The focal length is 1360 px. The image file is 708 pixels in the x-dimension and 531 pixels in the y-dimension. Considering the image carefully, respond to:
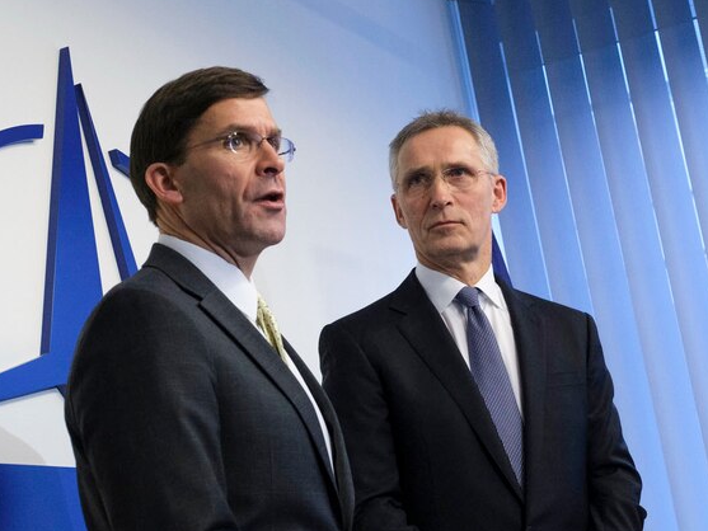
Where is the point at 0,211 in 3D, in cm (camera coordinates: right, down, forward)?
(-70, -11, 271)

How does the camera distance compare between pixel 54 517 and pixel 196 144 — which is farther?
pixel 54 517

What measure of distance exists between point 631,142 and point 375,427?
2194mm

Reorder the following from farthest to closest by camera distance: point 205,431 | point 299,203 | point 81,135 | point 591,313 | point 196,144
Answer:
1. point 591,313
2. point 299,203
3. point 81,135
4. point 196,144
5. point 205,431

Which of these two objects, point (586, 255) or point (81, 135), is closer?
point (81, 135)

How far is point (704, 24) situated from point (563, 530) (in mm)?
2397

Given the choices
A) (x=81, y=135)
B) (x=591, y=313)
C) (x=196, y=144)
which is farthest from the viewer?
(x=591, y=313)

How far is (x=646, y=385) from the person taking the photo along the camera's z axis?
14.2 feet

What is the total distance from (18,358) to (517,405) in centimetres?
97

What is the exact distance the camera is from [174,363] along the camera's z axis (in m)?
1.70

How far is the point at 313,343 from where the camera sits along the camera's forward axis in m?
3.69

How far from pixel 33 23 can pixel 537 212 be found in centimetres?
210

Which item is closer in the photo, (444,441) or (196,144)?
(196,144)

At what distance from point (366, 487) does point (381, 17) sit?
2.36m

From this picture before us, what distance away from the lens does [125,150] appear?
316 cm

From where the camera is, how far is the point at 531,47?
4721 mm

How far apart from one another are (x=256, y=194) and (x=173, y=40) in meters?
1.55

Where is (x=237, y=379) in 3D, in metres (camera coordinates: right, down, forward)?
(-0.15, 0.15, 1.79)

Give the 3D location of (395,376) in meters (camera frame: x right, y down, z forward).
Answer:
(0.08, 0.21, 2.61)

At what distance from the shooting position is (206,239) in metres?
2.01

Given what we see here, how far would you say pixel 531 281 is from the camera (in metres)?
4.56

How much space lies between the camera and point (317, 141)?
3.94m

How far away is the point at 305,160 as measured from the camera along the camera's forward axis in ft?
12.6
